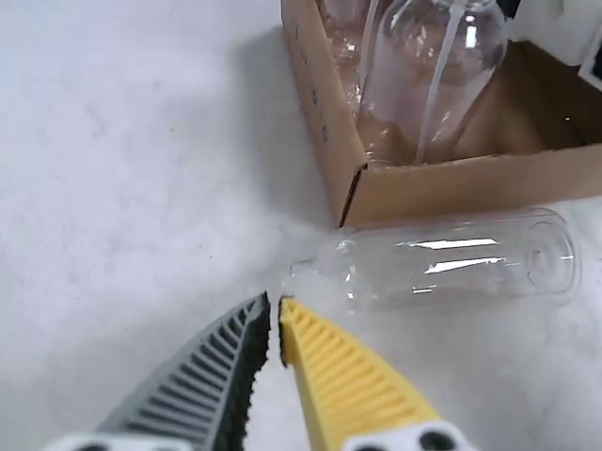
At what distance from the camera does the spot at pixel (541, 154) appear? 0.165 m.
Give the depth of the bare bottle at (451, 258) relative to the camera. 0.193 m.
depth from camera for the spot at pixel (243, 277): 0.180 m.
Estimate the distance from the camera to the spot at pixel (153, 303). 0.172 m.
